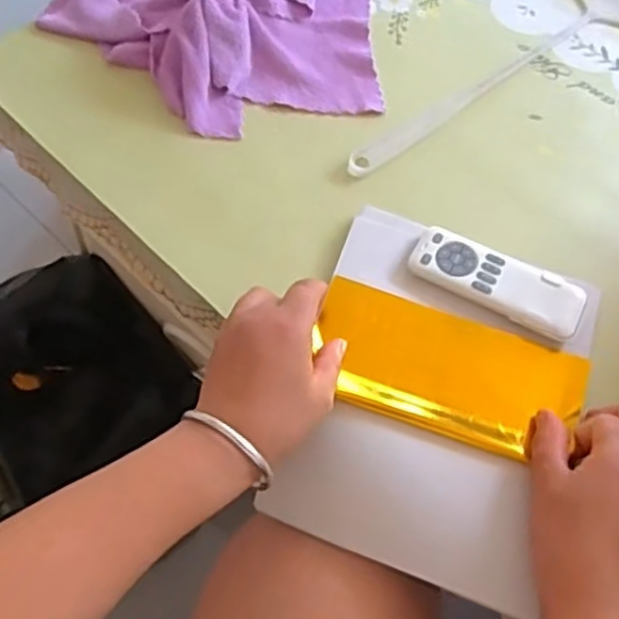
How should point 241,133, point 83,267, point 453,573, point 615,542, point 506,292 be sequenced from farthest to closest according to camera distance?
point 83,267
point 241,133
point 506,292
point 453,573
point 615,542

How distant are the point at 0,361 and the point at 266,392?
51.5 centimetres

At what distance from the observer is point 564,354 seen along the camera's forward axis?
1.594 feet

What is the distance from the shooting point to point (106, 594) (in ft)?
1.20

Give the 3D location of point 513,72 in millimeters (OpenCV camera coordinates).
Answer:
(191, -223, 643)

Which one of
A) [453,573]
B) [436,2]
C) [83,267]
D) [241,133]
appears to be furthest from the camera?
[83,267]

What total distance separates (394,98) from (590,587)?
416 millimetres

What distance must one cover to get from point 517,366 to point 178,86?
0.36m

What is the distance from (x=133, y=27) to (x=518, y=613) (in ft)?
1.80

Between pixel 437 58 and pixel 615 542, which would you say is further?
pixel 437 58

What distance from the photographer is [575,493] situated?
1.310ft

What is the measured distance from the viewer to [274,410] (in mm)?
406

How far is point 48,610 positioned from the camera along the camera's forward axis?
343 millimetres

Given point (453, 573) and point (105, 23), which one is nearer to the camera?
point (453, 573)

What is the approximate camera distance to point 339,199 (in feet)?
1.84

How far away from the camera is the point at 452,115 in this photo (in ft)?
2.00

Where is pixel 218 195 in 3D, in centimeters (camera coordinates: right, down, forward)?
(-7.4, -9.2, 55.6)

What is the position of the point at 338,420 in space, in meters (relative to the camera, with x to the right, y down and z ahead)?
(0.019, 0.073, 0.465)

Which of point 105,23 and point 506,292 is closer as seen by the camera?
point 506,292

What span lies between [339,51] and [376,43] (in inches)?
1.55

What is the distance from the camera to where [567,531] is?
39.2 centimetres

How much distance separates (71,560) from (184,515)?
60mm

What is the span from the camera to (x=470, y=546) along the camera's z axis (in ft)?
1.40
